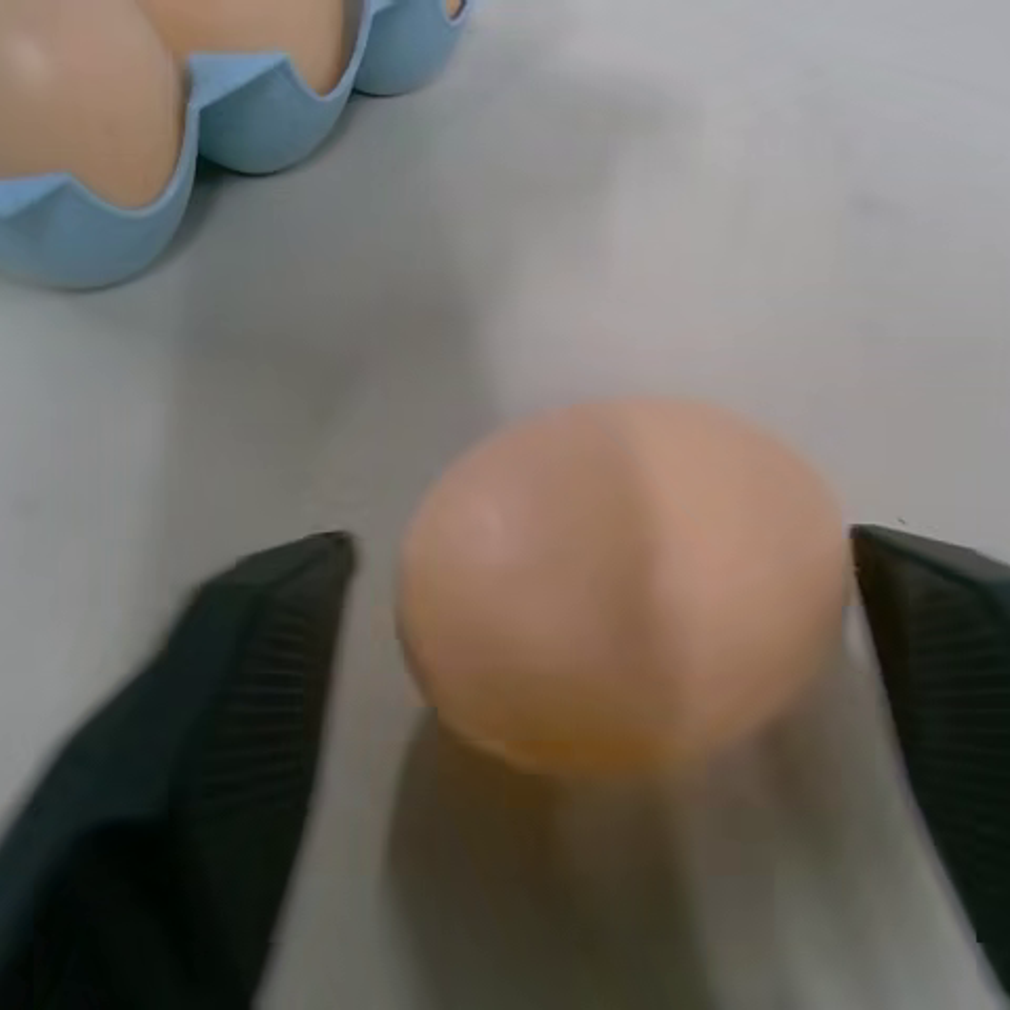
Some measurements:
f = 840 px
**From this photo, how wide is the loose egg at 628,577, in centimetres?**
It measures about 5.0 cm.

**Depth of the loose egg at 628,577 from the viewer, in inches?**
Roughly 3.4 in.

